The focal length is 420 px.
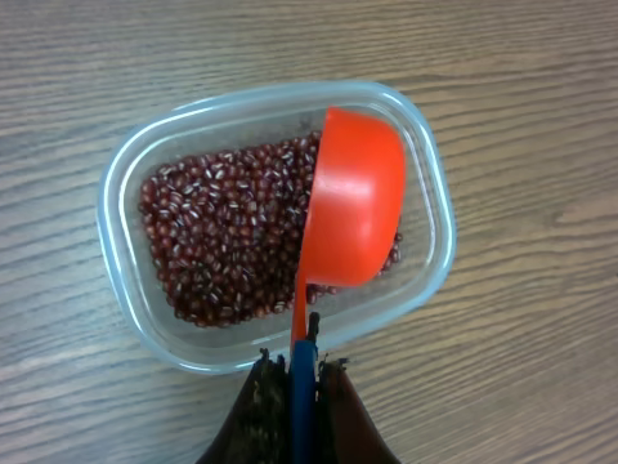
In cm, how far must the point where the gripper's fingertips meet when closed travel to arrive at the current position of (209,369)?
9.6

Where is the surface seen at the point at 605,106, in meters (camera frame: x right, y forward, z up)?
(0.246, 0.340, 0.104)

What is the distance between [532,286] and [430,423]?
12.7cm

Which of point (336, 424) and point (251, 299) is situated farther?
point (251, 299)

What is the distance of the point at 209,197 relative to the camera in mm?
219

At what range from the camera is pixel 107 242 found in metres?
0.166

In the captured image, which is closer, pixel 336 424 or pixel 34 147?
pixel 336 424

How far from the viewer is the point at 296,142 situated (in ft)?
0.772

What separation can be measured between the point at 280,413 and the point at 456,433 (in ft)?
0.878

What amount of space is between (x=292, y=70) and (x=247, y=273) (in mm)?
135

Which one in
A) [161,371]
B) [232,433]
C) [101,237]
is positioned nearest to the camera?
[232,433]

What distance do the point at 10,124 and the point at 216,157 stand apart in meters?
0.113

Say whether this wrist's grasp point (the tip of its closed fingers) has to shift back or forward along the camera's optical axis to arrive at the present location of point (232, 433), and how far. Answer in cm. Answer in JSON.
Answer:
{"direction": "back", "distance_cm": 3.3}

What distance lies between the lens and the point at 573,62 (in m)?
0.333

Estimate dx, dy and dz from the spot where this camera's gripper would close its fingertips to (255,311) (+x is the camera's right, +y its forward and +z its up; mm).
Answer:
(-29, 127, -7)

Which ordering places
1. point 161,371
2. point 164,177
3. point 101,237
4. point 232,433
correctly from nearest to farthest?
point 232,433 → point 101,237 → point 164,177 → point 161,371

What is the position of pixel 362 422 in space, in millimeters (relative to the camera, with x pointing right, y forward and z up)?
(8, 65, -30)

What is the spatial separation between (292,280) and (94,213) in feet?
0.383

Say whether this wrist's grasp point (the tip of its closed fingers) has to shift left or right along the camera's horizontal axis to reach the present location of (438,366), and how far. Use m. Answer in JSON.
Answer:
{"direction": "right", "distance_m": 0.089}

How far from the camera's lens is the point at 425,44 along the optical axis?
29.6 centimetres

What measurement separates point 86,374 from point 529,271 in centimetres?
30.4

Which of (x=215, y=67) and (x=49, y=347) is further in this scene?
(x=215, y=67)

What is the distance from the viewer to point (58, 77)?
23.1 centimetres

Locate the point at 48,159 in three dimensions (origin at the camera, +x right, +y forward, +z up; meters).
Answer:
(-0.143, 0.228, 0.040)

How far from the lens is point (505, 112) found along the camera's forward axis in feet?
1.023

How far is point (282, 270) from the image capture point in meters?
0.232

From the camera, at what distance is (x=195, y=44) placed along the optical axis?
25.2cm
